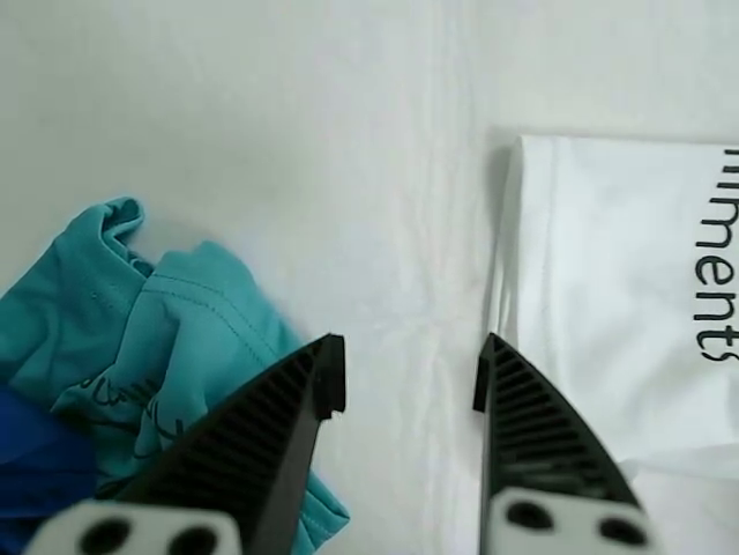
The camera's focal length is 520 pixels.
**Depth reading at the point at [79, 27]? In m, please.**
0.213

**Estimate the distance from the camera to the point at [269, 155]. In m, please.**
0.214

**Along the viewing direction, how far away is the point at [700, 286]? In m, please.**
0.205

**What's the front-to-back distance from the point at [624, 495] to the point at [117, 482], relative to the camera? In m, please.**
0.149

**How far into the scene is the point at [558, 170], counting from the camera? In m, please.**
0.203

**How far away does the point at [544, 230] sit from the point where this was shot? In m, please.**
0.208

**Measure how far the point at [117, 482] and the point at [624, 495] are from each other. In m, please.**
0.218

